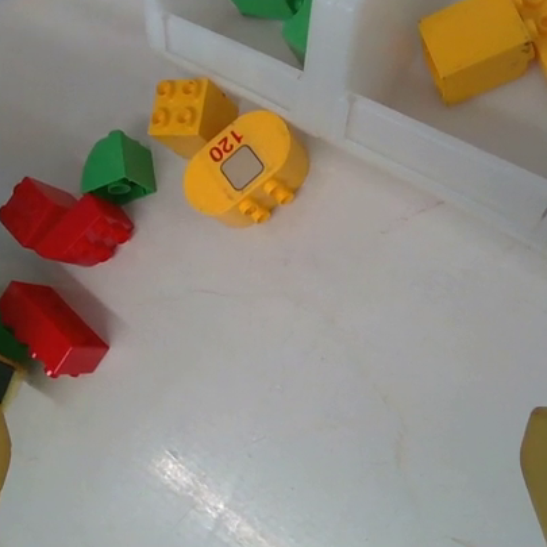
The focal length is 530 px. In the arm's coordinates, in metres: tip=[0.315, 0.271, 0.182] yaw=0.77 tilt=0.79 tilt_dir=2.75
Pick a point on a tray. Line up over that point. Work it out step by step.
Tray: at (463, 161)
Where the gripper would land: (398, 395)
Gap right in the image ≈ 0.037 m
Gap up in the image ≈ 0.093 m
Image right, in the arm's axes = (cos(yaw), sin(yaw)) = (cos(0.77), sin(0.77)) = (0.718, 0.696)
Image up, in the arm's axes = (-sin(yaw), cos(yaw)) = (-0.696, 0.718)
Move = gap right × image right + gap up × image up = 0.037 × (0.718, 0.696) + 0.093 × (-0.696, 0.718) = (-0.038, 0.093) m
Goal = tip + move = (0.315, 0.271) + (-0.038, 0.093) = (0.277, 0.364) m
Distance to move = √((-0.038)² + 0.093²) = 0.100 m
Already lined up (within 0.02 m)? 0.100 ≥ 0.02, so no
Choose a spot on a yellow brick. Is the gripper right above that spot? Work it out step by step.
Yellow brick: at (191, 108)
Where the gripper would land: (398, 395)
Gap right in the image ≈ -0.091 m
Gap up in the image ≈ 0.141 m
Image right, in the arm's axes = (cos(yaw), sin(yaw)) = (cos(0.77), sin(0.77)) = (0.718, 0.696)
Image up, in the arm's axes = (-sin(yaw), cos(yaw)) = (-0.696, 0.718)
Move = gap right × image right + gap up × image up = -0.091 × (0.718, 0.696) + 0.141 × (-0.696, 0.718) = (-0.163, 0.038) m
Goal = tip + move = (0.315, 0.271) + (-0.163, 0.038) = (0.152, 0.309) m
Distance to move = √((-0.163)² + 0.038²) = 0.167 m
Lined up (within 0.02 m)? 0.167 ≥ 0.02, so no
